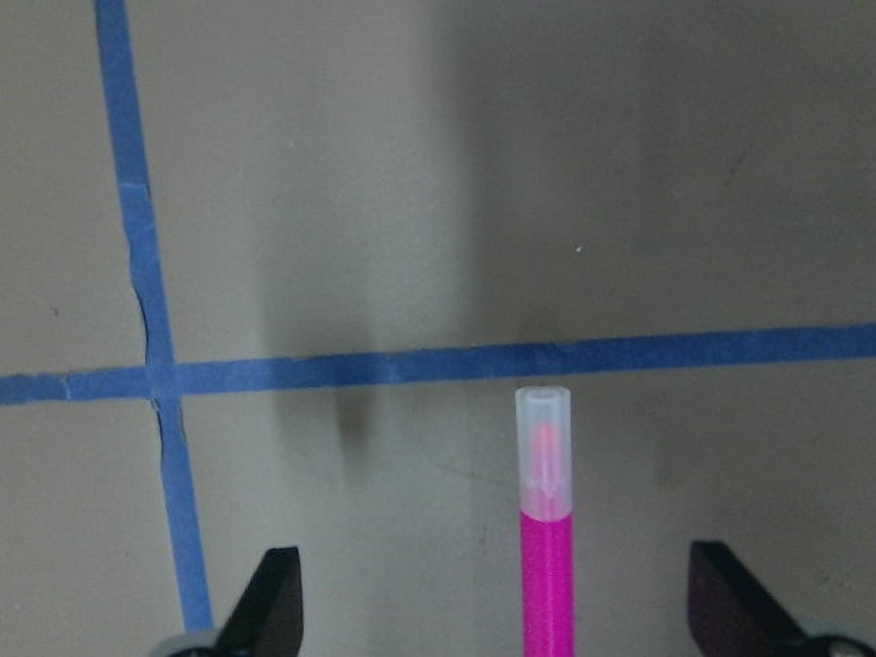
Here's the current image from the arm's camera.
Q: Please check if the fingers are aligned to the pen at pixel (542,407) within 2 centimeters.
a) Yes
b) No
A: b
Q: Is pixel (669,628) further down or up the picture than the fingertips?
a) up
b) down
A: b
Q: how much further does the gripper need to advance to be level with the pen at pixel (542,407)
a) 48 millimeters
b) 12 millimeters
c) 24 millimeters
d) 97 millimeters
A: c
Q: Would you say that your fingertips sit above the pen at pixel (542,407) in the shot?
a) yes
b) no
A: b
